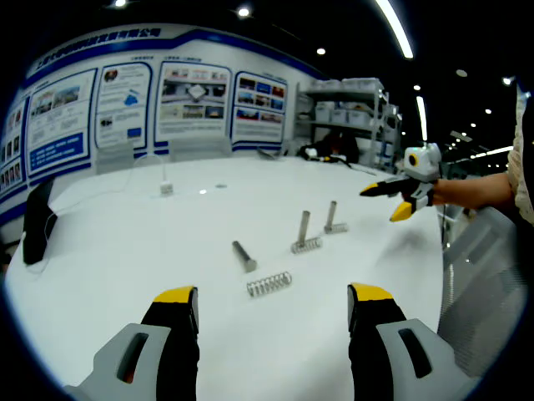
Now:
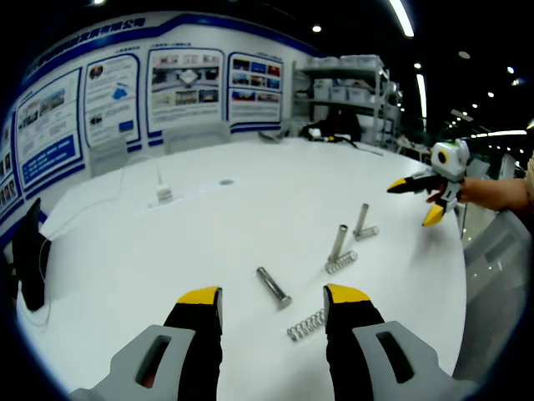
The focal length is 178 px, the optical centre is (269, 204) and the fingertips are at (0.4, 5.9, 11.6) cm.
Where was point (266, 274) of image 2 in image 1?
[239, 244]
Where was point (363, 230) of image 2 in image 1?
[333, 225]
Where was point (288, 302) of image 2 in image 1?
[253, 266]
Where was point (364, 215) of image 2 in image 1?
[333, 212]
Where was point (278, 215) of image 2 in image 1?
[260, 211]
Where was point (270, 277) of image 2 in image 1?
[242, 247]
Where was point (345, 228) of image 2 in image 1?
[307, 213]
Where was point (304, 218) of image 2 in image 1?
[282, 215]
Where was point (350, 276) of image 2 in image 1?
[315, 258]
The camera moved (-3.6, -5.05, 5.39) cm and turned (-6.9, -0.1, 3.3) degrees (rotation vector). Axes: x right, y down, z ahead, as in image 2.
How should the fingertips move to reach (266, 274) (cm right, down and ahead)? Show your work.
Match in image 1: (239, 244)
Lens distortion: small
Without the rotation = (239, 244) rotated by (6.9, 0.1, -3.3) degrees = (242, 224)
Shift in y = 224 - 274 = -50 px
Pixels from centre = 224 - 204 = 20 px
Depth = (focal length * move down - pixels from centre * move ahead) / shift = (178 * (-5.05) - 20 * 5.39) / (-50) = (-898.9 - 107.8) / (-50) = -1006.7 / (-50) = 20.1 cm
Right of the camera: about -0.4 cm
Down from the camera: about 8.4 cm
Offset = (right, down, depth) - fingertips = (-0.4, 8.4, 20.1) - (0.4, 5.9, 11.6) = (-0.8, 2.5, 8.5) cm
Between the fingers? no
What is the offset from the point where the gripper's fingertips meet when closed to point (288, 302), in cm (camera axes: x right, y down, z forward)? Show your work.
Match in image 1: (253, 266)
Lens distortion: too large to triangulate
Depth: about 16.6 cm
Right of the camera: about 2.0 cm
Down from the camera: about 10.2 cm
Offset = (right, down, depth) - fingertips = (2.0, 10.2, 16.6) - (0.4, 5.9, 11.6) = (1.6, 4.3, 5.0) cm
Between the fingers? no
